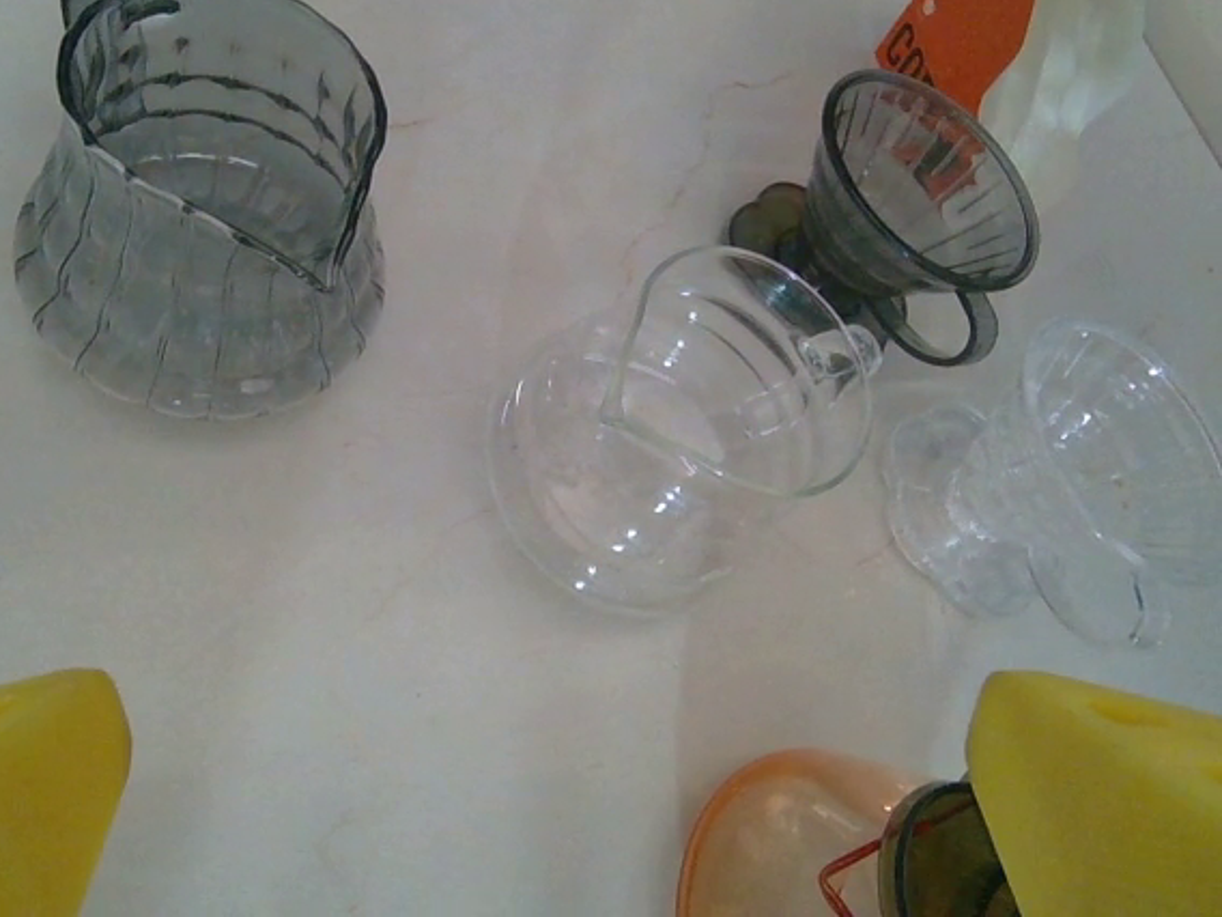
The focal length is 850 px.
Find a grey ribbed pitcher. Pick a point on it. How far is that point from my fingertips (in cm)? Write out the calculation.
Where the fingertips would meet: at (548, 714), depth ~ 9.4 cm
Grey ribbed pitcher: at (201, 265), depth ~ 21.0 cm
Ahead = object depth - fingertip depth = 21.0 - 9.4 = 11.6 cm
Right of the fingertips ~ -8.5 cm
Down from the fingertips ~ -6.8 cm
Straight-line distance = sqrt(ahead**2 + right**2 + down**2) = sqrt(11.6**2 + (-8.5)**2 + (-6.8)**2) = 15.9 cm
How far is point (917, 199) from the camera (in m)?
0.377
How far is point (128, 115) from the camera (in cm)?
23.9
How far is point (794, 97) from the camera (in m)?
0.460
